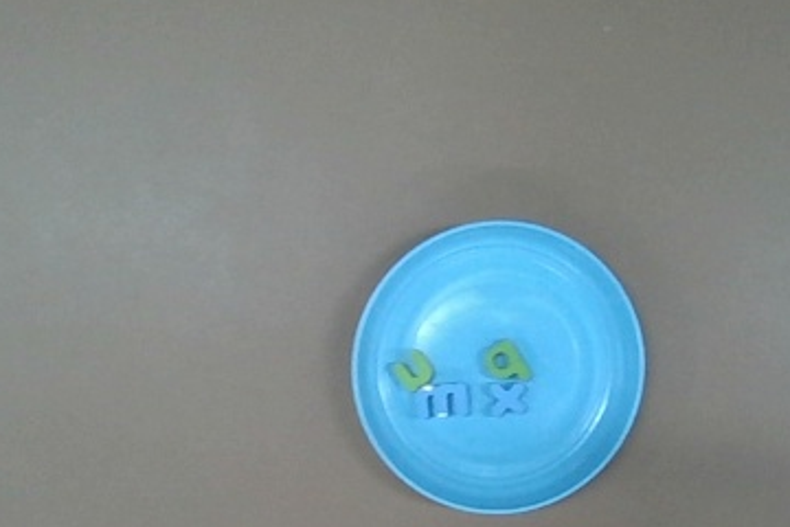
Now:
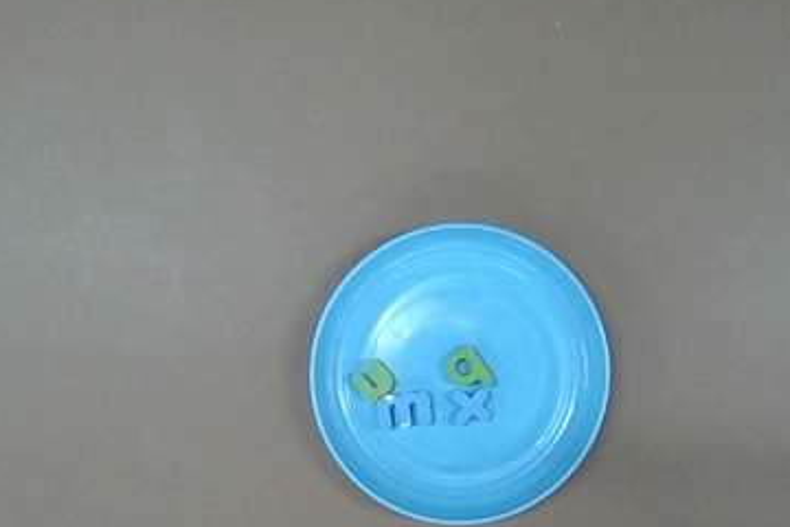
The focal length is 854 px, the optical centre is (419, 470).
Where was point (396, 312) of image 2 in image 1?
[437, 305]
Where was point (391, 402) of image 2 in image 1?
[430, 393]
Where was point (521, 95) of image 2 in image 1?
[567, 97]
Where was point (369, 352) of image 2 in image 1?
[410, 342]
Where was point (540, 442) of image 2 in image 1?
[573, 436]
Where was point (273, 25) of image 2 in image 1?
[328, 19]
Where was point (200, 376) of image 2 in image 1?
[243, 360]
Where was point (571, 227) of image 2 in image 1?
[611, 228]
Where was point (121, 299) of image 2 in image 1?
[169, 282]
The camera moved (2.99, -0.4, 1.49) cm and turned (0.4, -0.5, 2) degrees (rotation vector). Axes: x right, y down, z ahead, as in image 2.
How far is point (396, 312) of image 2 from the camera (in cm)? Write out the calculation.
Match in image 1: (437, 305)
Lens distortion: small
Without the rotation = (437, 305) rotated by (-0.4, 0.5, -2) degrees = (439, 310)
Disparity in x = 439 − 396 = 43 px
Pixels from centre = 439 − 419 = 20 px
Depth = (focal length × move right − pixels from centre × move ahead) / disparity = (854 × 2.99 − 20 × 1.49) / 43 = (2553.46 − 29.8) / 43 = 2523.66 / 43 = 58.7 cm
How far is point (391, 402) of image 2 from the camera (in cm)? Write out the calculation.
Match in image 1: (430, 393)
Lens distortion: small
Without the rotation = (430, 393) rotated by (-0.4, 0.5, -2) degrees = (435, 399)
Disparity in x = 435 − 391 = 44 px
Pixels from centre = 435 − 419 = 16 px
Depth = (focal length × move right − pixels from centre × move ahead) / disparity = (854 × 2.99 − 16 × 1.49) / 44 = (2553.46 − 23.84) / 44 = 2529.62 / 44 = 57.5 cm
